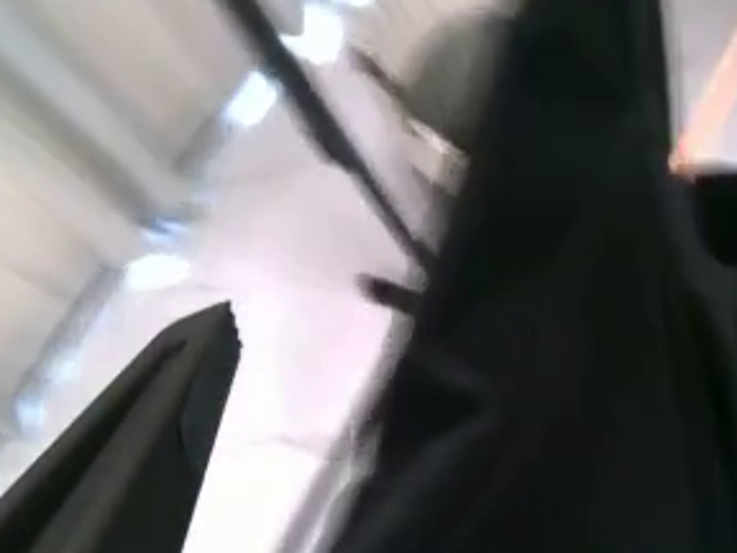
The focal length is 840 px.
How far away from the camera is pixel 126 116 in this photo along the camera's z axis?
67.72 inches

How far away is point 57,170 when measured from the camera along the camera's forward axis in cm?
158.4

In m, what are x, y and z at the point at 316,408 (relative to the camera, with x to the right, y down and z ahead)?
(-0.084, 0.227, 1.432)

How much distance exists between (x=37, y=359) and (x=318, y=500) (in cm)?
71.4

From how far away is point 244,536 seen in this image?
1358 millimetres

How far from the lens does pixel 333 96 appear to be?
1834mm

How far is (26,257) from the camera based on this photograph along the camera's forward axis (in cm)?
166.6

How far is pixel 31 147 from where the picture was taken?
154.2cm

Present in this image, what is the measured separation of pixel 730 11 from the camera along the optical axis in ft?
4.972

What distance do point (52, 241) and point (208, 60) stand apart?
1.629 feet

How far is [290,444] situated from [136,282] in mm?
547

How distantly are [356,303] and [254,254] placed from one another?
27.4 centimetres

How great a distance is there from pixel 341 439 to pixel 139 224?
2.268 ft

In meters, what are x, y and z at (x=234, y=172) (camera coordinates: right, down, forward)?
(-0.271, -0.212, 1.830)

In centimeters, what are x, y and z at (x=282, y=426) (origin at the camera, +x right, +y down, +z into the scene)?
(-14.1, 25.8, 144.0)

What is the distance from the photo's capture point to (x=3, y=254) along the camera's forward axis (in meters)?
1.628

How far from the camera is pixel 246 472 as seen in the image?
55.90 inches

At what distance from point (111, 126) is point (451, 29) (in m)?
0.677
